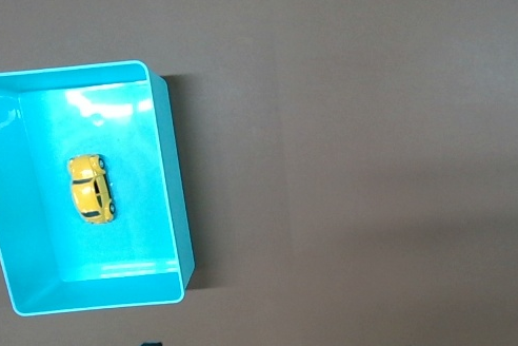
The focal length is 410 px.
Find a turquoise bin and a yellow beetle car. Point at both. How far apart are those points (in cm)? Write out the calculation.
Turquoise bin: at (35, 118), depth: about 60.4 cm
Yellow beetle car: at (93, 200), depth: about 60.5 cm
Difference across the image: about 15.0 cm
Depth difference = 60.5 - 60.4 = 0.1 cm
Distance = sqrt(difference across the image^2 + depth difference^2) = sqrt(15.0^2 + 0.1^2) = 15.0 cm
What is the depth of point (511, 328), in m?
0.700
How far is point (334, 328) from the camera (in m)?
0.691
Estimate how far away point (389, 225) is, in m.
0.654
